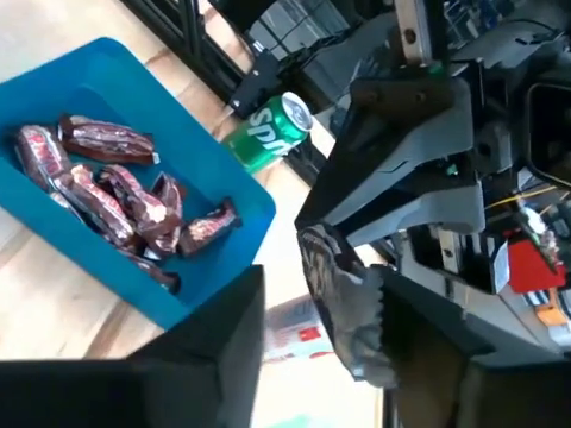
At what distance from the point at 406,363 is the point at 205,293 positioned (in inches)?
13.55

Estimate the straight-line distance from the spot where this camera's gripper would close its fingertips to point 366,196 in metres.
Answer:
0.06

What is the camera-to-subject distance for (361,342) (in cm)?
9.5

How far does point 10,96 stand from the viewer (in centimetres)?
30.2

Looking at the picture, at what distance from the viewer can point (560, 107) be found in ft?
0.51

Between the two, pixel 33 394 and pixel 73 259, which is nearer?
pixel 33 394

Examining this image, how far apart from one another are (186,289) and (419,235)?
258mm

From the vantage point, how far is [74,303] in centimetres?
32.1

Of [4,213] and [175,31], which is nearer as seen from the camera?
[4,213]

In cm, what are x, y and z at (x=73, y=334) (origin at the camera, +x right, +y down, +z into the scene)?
(-17.2, 9.8, 31.0)

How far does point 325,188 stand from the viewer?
15.8 cm

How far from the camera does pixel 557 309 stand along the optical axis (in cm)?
410.0

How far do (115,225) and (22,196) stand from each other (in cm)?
7.6

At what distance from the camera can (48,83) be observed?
341 millimetres

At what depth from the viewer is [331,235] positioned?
4.72 inches

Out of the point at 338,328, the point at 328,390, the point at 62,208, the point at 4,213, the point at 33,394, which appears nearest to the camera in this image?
the point at 33,394

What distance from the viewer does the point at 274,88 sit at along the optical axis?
59.6 centimetres

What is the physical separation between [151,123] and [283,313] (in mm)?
252

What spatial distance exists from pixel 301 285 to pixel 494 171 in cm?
39.1

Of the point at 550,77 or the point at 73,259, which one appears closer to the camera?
the point at 550,77

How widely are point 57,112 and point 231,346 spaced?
401mm

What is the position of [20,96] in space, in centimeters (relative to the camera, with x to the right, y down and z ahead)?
(-21.9, -9.7, 31.6)

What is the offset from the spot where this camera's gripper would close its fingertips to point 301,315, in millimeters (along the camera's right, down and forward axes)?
(5, 81, 267)

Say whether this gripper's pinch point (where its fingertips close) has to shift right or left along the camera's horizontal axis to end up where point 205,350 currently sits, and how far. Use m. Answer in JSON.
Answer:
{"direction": "left", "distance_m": 0.023}

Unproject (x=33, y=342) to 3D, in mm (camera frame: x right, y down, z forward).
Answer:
(-190, 98, 289)

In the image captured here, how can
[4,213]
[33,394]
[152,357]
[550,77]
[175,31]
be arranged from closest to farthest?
[33,394]
[152,357]
[550,77]
[4,213]
[175,31]

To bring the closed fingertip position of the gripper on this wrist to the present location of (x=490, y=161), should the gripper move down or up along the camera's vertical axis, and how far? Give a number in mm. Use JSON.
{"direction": "up", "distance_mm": 43}
